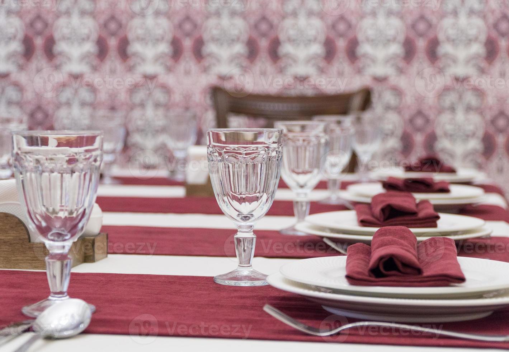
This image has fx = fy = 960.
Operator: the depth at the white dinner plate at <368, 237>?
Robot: Estimated at 119.3 centimeters.
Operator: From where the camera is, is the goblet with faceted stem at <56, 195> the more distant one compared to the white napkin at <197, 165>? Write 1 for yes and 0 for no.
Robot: 0
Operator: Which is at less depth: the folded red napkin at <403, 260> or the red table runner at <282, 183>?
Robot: That's the folded red napkin.
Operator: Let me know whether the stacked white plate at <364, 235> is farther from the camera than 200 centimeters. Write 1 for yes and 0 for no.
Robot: 0
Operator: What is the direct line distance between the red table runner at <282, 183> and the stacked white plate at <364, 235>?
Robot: Approximately 96.2 centimeters.
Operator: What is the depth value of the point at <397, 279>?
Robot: Its depth is about 93.3 centimeters.
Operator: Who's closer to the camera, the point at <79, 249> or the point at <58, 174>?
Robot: I'd say the point at <58, 174>.
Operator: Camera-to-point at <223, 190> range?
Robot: 108.0 centimeters or so.
